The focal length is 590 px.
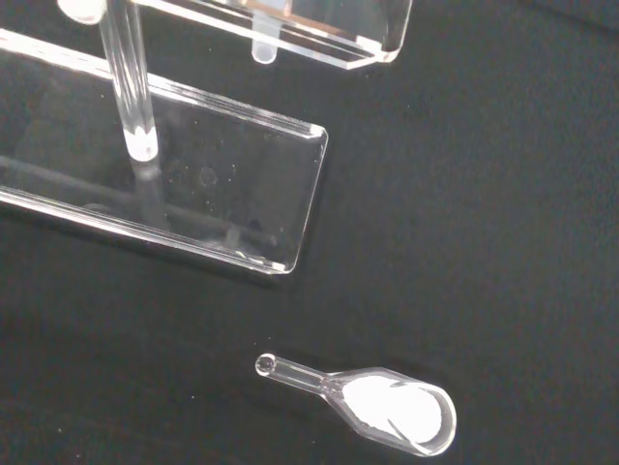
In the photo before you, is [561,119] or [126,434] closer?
[126,434]

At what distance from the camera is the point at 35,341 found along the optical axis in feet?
0.97

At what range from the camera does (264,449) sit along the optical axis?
298 mm

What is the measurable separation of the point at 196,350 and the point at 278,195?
100 millimetres

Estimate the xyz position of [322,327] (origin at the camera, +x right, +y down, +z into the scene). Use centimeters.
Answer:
(0.6, 5.2, 32.5)

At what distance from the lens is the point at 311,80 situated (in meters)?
0.38

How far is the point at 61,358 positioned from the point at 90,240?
6.3 cm

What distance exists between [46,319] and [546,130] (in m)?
0.33

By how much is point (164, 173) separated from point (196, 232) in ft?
0.13

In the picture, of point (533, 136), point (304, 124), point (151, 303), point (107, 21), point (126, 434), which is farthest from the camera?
point (533, 136)

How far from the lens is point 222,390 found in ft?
1.00

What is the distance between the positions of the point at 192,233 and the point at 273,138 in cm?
7.8

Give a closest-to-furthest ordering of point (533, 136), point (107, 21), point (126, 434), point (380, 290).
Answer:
point (107, 21)
point (126, 434)
point (380, 290)
point (533, 136)

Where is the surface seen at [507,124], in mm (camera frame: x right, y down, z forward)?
(129, -73, 395)

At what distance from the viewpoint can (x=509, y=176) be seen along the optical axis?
1.250ft

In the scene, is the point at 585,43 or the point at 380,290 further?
the point at 585,43

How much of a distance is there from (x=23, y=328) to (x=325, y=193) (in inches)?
6.96

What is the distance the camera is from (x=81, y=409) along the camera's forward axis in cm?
28.9

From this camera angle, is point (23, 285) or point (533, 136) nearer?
point (23, 285)

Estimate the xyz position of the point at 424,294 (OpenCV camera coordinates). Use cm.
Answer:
(6.5, 3.5, 34.3)

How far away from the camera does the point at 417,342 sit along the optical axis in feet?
1.09

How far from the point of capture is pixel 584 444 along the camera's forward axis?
33.0cm

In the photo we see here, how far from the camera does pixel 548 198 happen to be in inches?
15.01
